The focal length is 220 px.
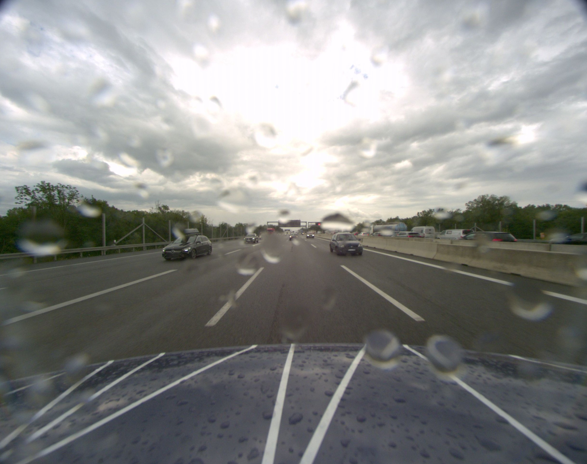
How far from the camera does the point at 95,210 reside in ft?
151

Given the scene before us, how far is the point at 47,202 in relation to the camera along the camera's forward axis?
2085 inches

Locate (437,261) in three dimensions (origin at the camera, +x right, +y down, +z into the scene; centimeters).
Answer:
(689, 145, 1048)

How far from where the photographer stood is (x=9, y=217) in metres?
15.1

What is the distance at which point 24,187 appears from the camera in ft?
158

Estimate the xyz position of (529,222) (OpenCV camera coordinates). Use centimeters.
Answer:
(7719, -323, 7162)

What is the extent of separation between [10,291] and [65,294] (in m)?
2.29

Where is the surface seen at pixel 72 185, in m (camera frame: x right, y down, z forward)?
(-56.21, -11.68, 55.66)

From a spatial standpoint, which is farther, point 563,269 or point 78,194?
point 78,194

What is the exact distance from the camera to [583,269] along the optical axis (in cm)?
529

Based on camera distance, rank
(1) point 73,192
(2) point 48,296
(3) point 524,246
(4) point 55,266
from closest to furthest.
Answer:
(2) point 48,296
(3) point 524,246
(4) point 55,266
(1) point 73,192

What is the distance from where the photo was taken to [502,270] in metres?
7.19

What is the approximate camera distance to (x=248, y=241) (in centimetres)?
3438

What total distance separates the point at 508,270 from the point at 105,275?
15.5m

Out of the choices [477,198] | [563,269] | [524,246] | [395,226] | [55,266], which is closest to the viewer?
[563,269]

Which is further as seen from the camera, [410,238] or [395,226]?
[395,226]

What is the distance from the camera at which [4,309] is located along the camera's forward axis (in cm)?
522

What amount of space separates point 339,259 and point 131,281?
32.6 ft

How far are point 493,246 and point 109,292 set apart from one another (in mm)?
17981

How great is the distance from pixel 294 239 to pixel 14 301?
37233mm

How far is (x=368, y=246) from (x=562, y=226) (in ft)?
263

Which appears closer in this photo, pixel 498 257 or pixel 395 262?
pixel 498 257

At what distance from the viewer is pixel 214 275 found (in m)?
8.74
